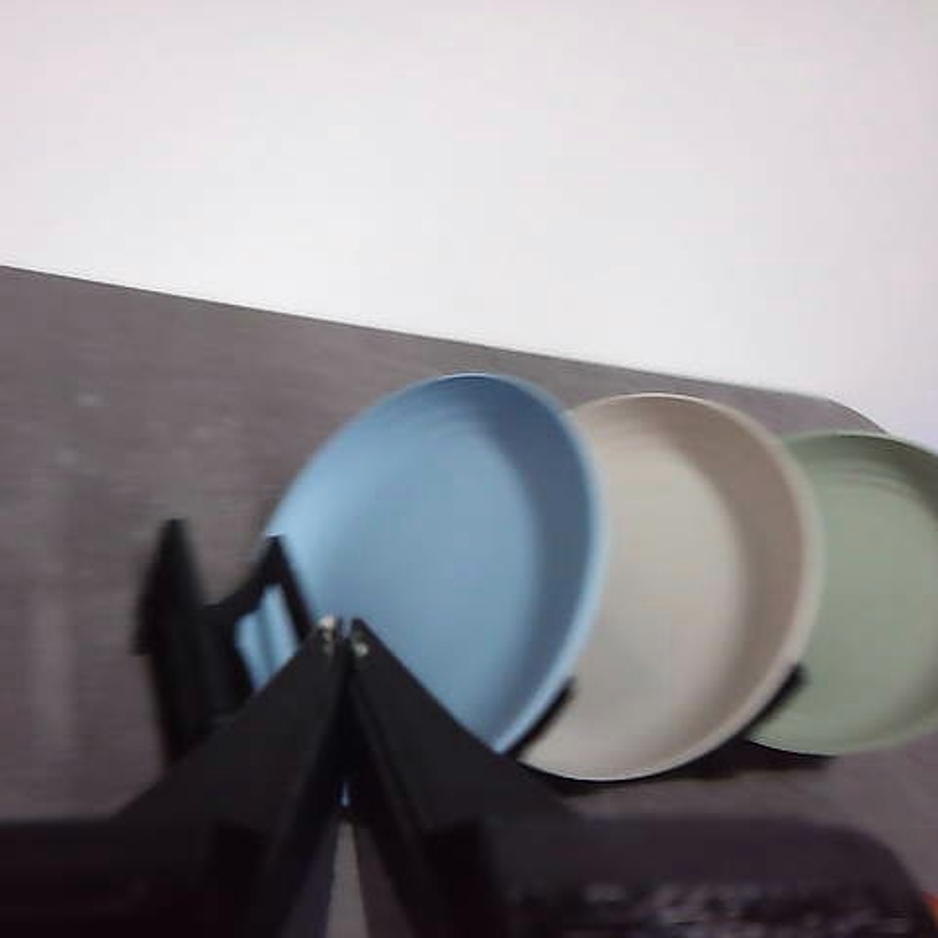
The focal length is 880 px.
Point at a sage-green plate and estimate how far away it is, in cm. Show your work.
Location: (878, 692)
Edge pixels: (852, 434), (852, 751)
Span in the image = 751 - 434 = 317 px
True span: about 18.9 cm
Depth = focal length * true span / span in the image = 880 * 18.9 / 317 = 52.5 cm
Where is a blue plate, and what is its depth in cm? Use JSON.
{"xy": [442, 522], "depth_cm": 43.0}
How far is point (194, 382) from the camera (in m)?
0.68
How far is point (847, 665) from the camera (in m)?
0.50
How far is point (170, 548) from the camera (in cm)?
40.7
